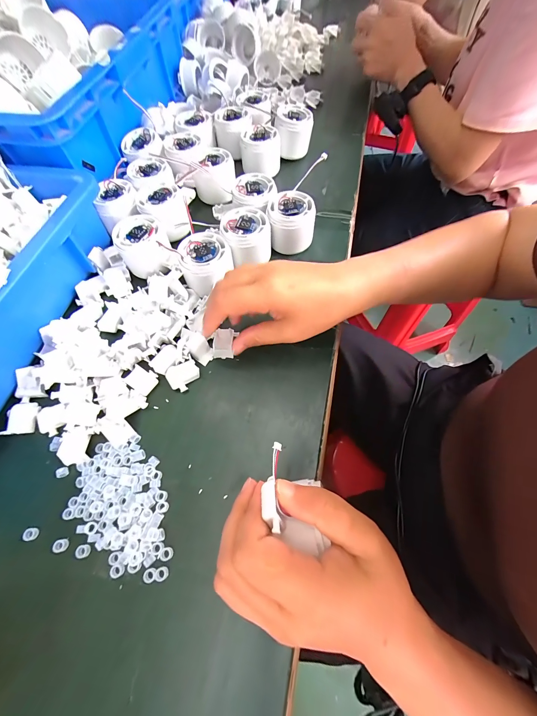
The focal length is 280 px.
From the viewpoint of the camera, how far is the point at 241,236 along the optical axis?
0.308m

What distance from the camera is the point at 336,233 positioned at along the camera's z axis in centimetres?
37.8

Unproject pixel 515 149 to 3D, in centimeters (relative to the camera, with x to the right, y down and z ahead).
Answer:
(43.4, -36.7, 48.6)

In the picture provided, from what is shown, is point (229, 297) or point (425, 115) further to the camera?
point (425, 115)

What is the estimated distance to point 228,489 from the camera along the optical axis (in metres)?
0.238

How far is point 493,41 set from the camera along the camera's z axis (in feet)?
1.364

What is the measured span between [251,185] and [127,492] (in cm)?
36.0

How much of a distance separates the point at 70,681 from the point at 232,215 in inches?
16.59

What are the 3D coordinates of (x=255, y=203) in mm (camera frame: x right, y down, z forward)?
(-16, -189, 336)

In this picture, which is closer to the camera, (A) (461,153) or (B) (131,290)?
(B) (131,290)

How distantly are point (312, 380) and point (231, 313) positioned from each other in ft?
0.351

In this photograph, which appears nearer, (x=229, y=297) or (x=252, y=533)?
(x=252, y=533)

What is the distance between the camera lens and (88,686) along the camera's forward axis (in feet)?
0.616

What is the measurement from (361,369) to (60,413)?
1.302 ft

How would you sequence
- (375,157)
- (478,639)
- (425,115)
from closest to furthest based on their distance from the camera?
(478,639) < (425,115) < (375,157)

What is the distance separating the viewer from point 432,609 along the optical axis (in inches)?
12.72

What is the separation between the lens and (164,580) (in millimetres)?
210

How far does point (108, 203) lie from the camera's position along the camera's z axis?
13.31 inches

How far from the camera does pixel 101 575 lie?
8.43 inches

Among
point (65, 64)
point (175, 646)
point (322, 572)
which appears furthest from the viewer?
point (65, 64)

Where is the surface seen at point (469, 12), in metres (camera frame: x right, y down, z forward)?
(0.806, -1.384, 1.107)

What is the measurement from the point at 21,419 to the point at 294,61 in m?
0.815

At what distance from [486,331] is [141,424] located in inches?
52.71
